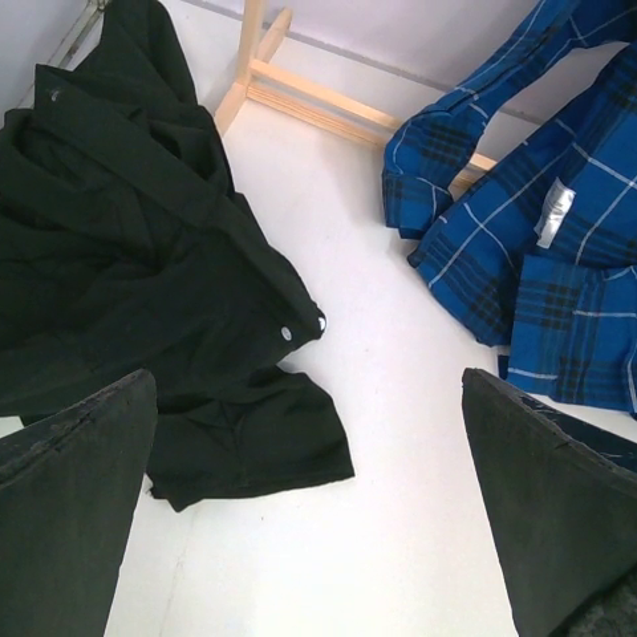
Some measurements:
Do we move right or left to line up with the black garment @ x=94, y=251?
Going by the photo, left.

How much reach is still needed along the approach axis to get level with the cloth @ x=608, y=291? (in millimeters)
Roughly 224 millimeters ahead of the tips.

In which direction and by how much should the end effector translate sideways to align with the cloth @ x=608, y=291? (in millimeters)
It's 260 millimeters to the right.

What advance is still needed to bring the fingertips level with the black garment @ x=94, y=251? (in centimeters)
About 18 centimeters.

